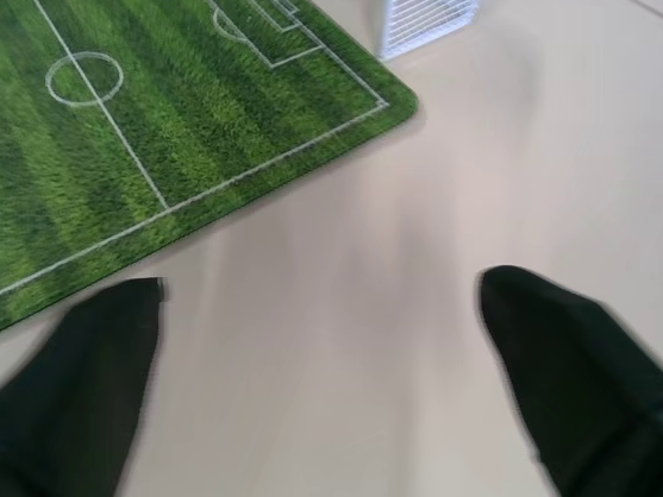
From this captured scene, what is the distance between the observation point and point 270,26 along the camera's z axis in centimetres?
23.3

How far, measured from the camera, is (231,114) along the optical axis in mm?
200

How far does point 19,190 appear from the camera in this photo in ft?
0.576

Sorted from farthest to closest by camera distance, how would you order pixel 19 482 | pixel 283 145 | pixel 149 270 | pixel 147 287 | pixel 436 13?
1. pixel 436 13
2. pixel 283 145
3. pixel 149 270
4. pixel 147 287
5. pixel 19 482

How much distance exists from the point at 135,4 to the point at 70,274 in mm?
164

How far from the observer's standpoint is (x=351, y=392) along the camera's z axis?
14.2cm

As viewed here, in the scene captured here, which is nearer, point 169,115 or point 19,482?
point 19,482

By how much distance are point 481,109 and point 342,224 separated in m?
0.086

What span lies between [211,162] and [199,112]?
0.030 meters

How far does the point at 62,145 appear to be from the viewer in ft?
0.618

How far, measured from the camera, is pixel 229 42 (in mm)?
227

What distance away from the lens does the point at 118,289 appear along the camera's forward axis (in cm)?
8.9

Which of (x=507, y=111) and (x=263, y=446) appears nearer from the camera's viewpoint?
(x=263, y=446)

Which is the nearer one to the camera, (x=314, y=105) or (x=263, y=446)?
(x=263, y=446)

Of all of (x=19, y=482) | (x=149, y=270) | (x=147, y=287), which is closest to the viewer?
(x=19, y=482)

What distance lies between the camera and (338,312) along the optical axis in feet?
0.510

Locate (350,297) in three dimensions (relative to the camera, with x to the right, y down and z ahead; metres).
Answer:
(0.006, 0.017, 0.158)

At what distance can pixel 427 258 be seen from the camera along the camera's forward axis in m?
0.167

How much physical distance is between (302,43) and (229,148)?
74mm

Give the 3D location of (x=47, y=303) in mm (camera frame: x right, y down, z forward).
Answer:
(-95, 18, 151)

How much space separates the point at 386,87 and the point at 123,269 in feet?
0.445

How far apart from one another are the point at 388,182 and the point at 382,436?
0.094 metres

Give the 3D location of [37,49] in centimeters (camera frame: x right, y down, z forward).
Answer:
(-14.4, -9.8, 22.2)
